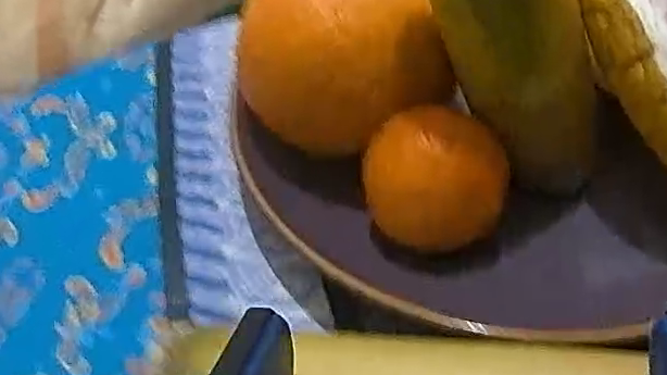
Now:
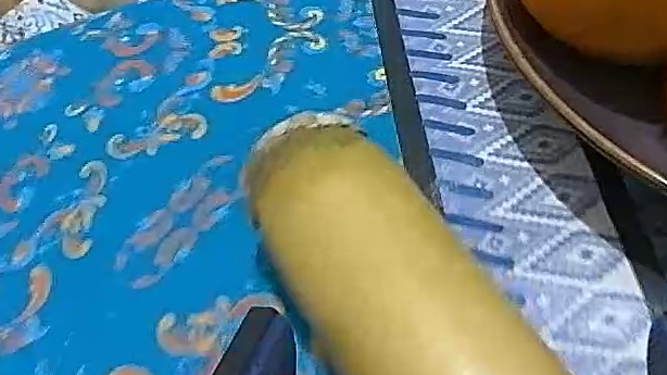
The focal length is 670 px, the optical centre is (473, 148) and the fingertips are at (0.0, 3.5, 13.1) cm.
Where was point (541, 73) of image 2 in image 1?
[258, 176]
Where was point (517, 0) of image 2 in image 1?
[246, 106]
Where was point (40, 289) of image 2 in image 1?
out of view
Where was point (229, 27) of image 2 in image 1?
[40, 138]
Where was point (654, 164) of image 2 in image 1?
[344, 259]
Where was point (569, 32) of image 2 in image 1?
[288, 134]
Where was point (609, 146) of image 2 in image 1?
[302, 245]
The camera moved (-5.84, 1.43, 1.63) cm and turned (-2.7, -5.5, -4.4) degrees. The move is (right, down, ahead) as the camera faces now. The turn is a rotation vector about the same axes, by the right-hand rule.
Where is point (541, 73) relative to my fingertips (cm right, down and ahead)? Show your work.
Match in image 1: (258, 176)
Lens distortion: small
With the camera's turn undone = (258, 176) rotated by (2.7, 5.5, 4.4) degrees = (327, 130)
Disparity in x = 327 - 541 = -214 px
Pixels from centre = 327 - 473 = -146 px
Depth = (focal length · move right - pixels from centre · move ahead) / disparity = (670 · (-5.84) - (-146) · 1.63) / (-214) = (-3912.8 - (-237.98)) / (-214) = -3674.82 / (-214) = 17.2 cm
Right of the camera = (x - centre x) · depth / focal length = (541 - 473) · 17.2 / 670 = 1.7 cm
Down from the camera = (y - centre y) · depth / focal length = (73 - 148) · 17.2 / 670 = -1.9 cm
Offset = (right, down, depth) - fingertips = (1.7, -1.9, 17.2) - (0.0, 3.5, 13.1) = (1.7, -5.4, 4.1) cm
Between the fingers? no
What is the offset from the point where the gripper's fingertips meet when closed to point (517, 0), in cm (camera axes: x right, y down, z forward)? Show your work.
Match in image 1: (246, 106)
Lens distortion: small
With the camera's turn undone = (246, 106) rotated by (2.7, 5.5, 4.4) degrees = (320, 61)
Disparity in x = 320 - 517 = -197 px
Pixels from centre = 320 - 473 = -153 px
Depth = (focal length · move right - pixels from centre · move ahead) / disparity = (670 · (-5.84) - (-153) · 1.63) / (-197) = (-3912.8 - (-249.39)) / (-197) = -3663.41 / (-197) = 18.6 cm
Right of the camera = (x - centre x) · depth / focal length = (517 - 473) · 18.6 / 670 = 1.2 cm
Down from the camera = (y - centre y) · depth / focal length = (0 - 148) · 18.6 / 670 = -4.1 cm
Offset = (right, down, depth) - fingertips = (1.2, -4.1, 18.6) - (0.0, 3.5, 13.1) = (1.2, -7.6, 5.5) cm
Between the fingers? no
